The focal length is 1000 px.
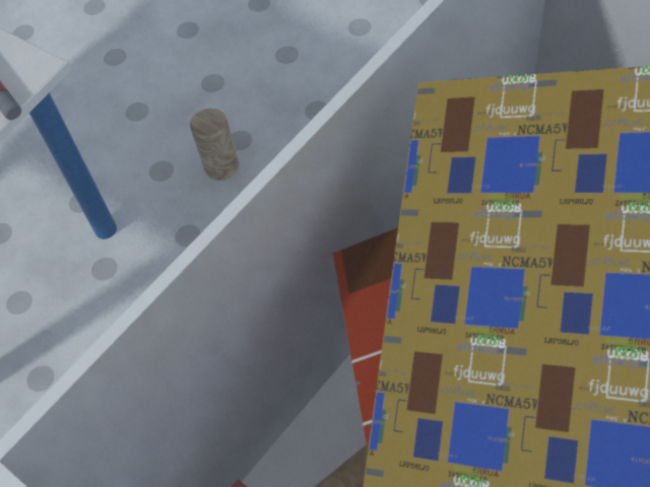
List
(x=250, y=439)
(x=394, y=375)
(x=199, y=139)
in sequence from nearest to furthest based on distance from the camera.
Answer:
(x=394, y=375) < (x=250, y=439) < (x=199, y=139)

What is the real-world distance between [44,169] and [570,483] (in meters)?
0.468

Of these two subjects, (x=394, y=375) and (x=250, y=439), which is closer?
(x=394, y=375)

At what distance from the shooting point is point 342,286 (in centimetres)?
45.9

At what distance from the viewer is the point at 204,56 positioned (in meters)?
0.745

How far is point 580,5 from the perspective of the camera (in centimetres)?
54.1

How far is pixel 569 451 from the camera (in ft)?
1.188

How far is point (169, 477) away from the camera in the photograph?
484mm

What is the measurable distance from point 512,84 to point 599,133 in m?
0.044

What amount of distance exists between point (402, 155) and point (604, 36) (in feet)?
0.449

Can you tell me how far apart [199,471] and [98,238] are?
21.7 cm

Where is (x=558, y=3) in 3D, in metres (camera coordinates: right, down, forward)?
(0.128, -0.132, 0.551)

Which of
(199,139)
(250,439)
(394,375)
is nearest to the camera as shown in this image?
(394,375)

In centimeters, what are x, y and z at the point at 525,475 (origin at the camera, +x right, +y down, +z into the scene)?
(7.4, 8.5, 36.9)

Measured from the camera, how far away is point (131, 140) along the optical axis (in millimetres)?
710

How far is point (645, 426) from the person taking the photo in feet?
1.148

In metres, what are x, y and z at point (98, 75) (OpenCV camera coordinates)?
(-0.170, -0.126, 0.745)

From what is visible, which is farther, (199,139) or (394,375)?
(199,139)

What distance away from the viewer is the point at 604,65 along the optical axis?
56.3 centimetres

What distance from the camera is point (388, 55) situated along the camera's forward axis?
43.9cm

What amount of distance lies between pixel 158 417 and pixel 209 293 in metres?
0.065

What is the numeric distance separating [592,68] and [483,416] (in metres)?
0.268
